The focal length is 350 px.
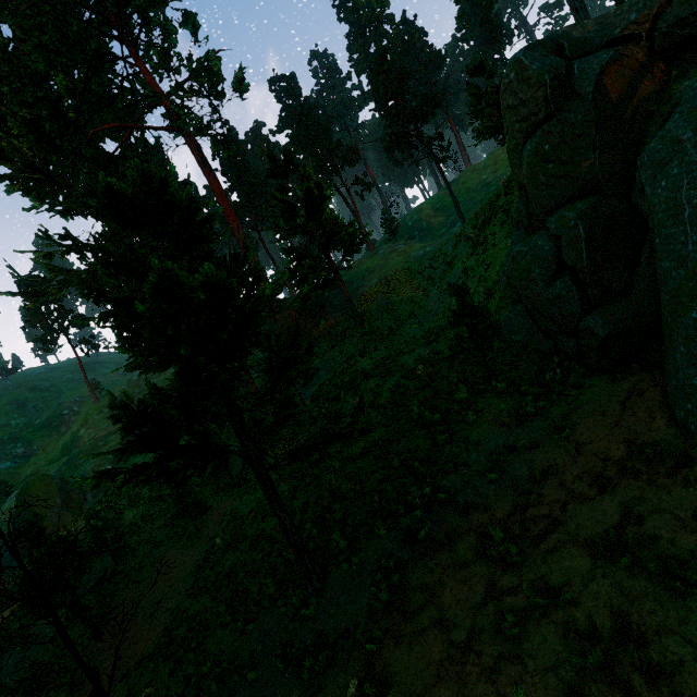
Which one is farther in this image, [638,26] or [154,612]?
[154,612]

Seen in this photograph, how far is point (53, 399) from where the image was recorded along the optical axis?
68.4 m

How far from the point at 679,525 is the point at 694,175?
7.69m

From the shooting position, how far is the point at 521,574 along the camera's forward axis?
6703mm

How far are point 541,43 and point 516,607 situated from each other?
18.3 meters

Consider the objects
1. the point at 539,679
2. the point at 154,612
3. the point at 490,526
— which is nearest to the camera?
the point at 539,679

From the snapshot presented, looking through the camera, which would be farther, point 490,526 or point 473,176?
point 473,176

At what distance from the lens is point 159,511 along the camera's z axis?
78.0ft

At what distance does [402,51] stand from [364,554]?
81436 mm

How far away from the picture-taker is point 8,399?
68812 millimetres

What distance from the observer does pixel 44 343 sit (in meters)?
58.1

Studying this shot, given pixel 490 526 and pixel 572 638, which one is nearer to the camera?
pixel 572 638

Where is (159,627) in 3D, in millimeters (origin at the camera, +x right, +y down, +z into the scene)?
(-7531, 11134, 13891)

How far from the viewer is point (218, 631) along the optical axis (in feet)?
34.6

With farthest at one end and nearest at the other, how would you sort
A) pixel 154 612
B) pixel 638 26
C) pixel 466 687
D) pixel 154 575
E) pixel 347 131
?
pixel 347 131 → pixel 154 575 → pixel 154 612 → pixel 638 26 → pixel 466 687

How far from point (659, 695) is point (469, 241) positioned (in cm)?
2405

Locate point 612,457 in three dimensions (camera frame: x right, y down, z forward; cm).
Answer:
(623, 258, 823)

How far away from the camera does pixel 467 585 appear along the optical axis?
23.4ft

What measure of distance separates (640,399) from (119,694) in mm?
18790

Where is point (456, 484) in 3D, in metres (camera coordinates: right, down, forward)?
(2.91, 3.64, 9.35)

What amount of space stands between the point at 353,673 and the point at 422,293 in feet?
86.7

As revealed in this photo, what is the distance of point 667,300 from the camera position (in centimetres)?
855

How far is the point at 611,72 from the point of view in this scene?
11.9m
